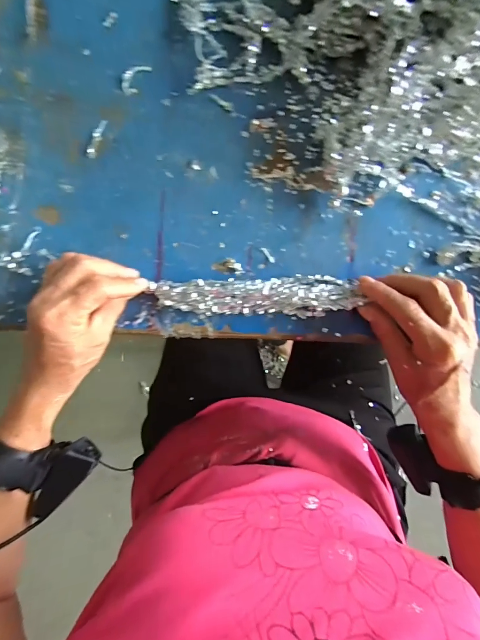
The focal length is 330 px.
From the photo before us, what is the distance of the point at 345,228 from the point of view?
0.990 ft

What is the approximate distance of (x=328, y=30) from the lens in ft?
0.92

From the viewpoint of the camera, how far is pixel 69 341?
257mm

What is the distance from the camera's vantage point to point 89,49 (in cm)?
30.7

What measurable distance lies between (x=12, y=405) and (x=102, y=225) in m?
0.17

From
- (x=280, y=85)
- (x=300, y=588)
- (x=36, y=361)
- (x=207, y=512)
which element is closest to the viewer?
(x=300, y=588)

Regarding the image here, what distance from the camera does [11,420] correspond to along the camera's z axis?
0.27 m

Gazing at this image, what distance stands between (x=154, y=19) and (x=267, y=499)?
43.3cm

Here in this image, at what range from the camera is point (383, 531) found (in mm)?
289

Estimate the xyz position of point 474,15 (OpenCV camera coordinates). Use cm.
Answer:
(17.4, -22.6, 24.4)

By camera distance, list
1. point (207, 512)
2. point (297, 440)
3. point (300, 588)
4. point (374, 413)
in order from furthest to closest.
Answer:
point (374, 413)
point (297, 440)
point (207, 512)
point (300, 588)

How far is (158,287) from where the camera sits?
296 millimetres

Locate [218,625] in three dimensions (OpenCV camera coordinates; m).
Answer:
(-0.010, 0.150, 0.162)

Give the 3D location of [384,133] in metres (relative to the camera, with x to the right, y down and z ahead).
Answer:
(0.118, -0.152, 0.268)

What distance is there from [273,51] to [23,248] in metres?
0.29

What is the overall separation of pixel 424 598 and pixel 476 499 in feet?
0.40

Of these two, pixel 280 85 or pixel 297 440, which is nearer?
pixel 280 85

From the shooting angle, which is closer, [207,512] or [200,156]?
[207,512]

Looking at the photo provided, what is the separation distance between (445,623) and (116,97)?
0.46 metres

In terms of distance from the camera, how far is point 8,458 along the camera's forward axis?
0.27 metres

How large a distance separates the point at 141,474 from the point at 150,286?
25.5cm

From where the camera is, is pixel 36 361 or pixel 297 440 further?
pixel 297 440

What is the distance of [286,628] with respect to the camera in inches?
6.52
